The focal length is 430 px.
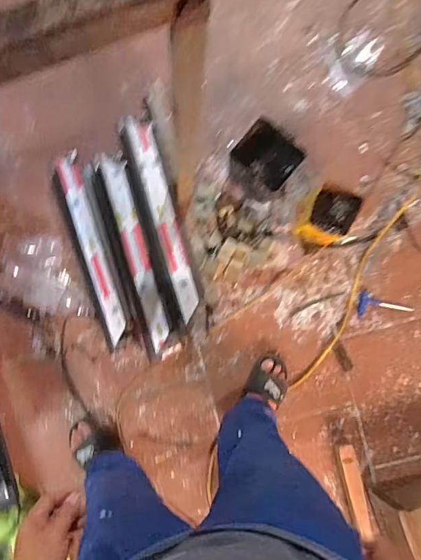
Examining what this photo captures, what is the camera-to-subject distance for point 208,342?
1.263 m

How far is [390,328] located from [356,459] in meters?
0.396

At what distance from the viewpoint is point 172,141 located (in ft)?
4.228

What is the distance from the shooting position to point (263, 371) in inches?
48.17

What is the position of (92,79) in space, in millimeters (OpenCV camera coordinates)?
(-347, -572, 1295)

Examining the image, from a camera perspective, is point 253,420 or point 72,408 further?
point 72,408

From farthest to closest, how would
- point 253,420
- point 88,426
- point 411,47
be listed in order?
1. point 411,47
2. point 88,426
3. point 253,420

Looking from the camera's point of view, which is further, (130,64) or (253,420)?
(130,64)

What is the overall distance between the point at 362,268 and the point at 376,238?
0.301ft

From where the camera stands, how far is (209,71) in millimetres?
1316

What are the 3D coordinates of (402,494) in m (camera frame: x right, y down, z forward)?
(0.565, 0.640, 1.259)

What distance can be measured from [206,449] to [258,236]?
63.9cm

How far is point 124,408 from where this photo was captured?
4.035ft

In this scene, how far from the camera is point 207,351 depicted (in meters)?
1.261

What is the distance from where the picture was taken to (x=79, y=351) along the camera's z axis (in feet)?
4.053

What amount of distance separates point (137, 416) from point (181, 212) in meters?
0.615

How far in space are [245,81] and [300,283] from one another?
0.594 m

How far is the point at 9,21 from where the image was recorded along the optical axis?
44.4cm

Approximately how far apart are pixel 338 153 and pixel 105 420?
102.4 centimetres

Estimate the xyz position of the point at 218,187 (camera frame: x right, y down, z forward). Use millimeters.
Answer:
(17, -261, 1306)

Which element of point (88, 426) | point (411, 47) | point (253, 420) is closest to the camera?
point (253, 420)

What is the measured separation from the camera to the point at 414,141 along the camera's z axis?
131.0 cm

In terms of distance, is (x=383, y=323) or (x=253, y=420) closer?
(x=253, y=420)
